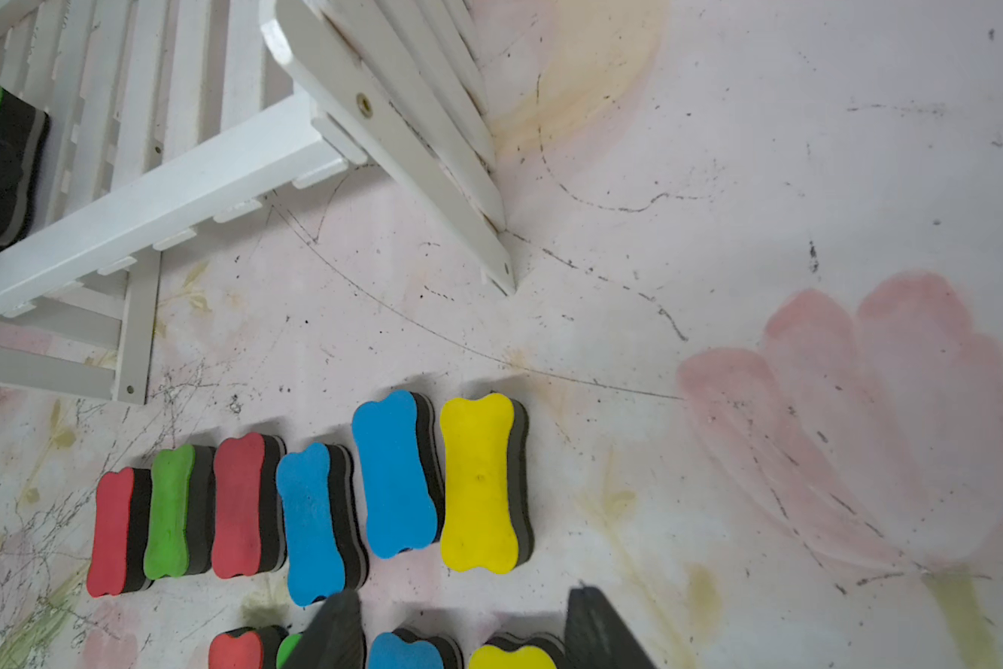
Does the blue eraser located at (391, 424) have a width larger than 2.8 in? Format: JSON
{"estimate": false}
